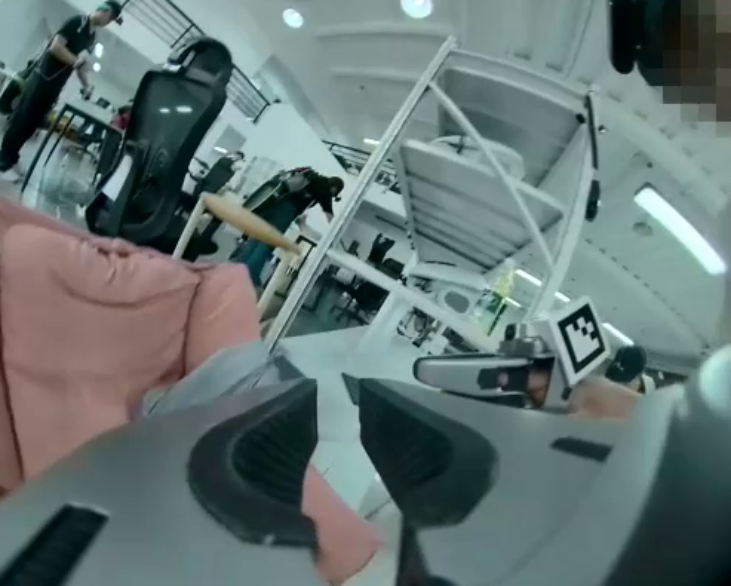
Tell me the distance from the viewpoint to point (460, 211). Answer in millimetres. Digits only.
904
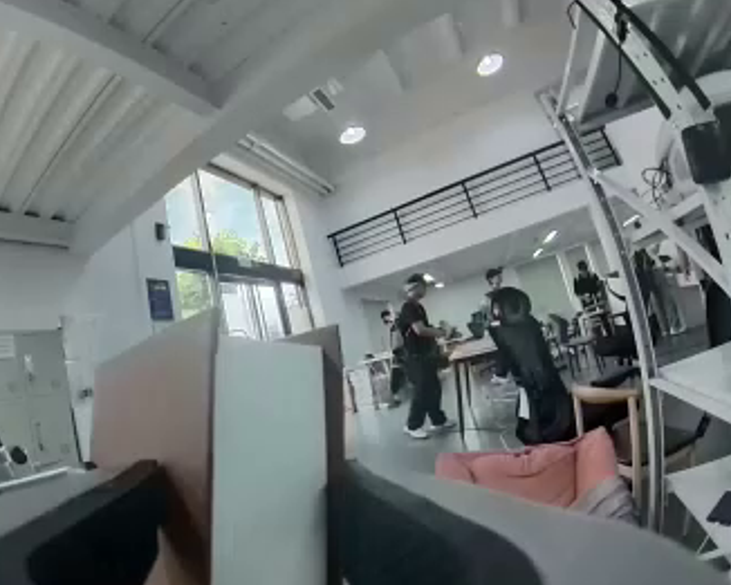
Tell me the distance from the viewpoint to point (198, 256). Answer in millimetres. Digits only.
4192
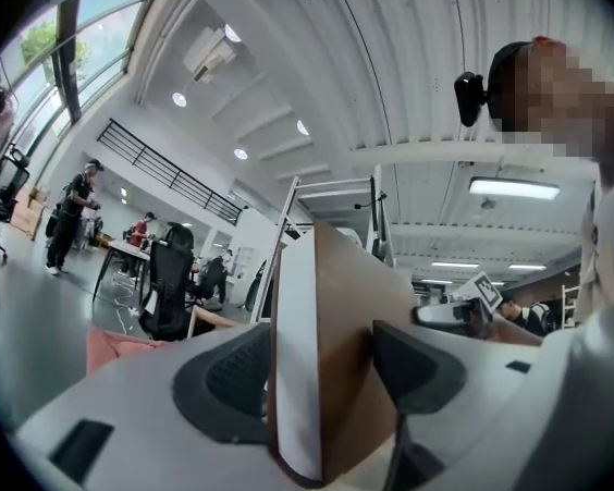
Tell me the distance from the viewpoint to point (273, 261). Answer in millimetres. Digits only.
993
